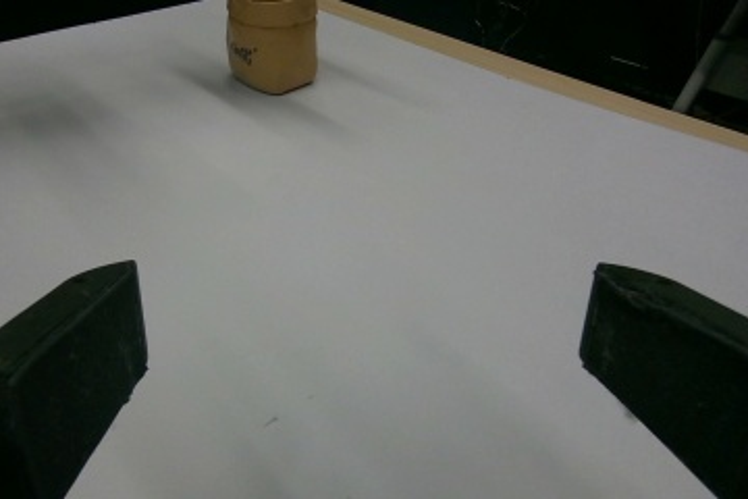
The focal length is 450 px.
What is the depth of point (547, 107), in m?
0.385
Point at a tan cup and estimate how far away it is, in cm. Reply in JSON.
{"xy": [271, 30], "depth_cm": 35.9}
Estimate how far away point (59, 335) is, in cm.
6.3
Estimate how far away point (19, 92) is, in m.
0.400
